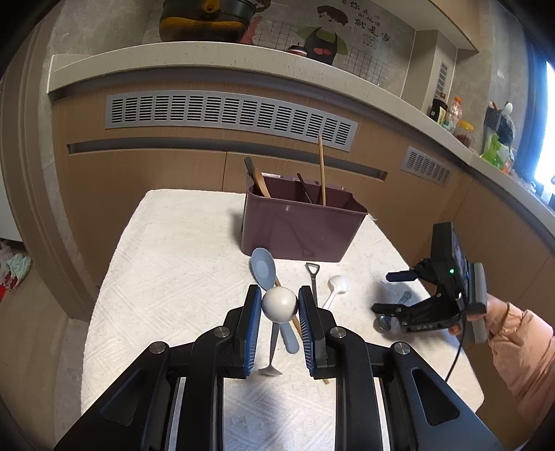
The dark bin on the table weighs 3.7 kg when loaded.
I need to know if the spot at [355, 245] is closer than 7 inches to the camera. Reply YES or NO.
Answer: NO
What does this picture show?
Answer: A black gripper points at a white table with a dark purple bin and several kitchen utensils on it, while a person at the right holds a black device.
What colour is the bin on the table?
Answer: Dark purple
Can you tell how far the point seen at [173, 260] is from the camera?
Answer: Depth: 11.1 inches.
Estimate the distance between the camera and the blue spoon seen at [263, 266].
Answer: 11.8 inches, roughly.
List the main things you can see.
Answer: Bin, utensils, white table, black gripper, hand holding a black device
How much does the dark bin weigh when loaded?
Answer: 3.7 kg
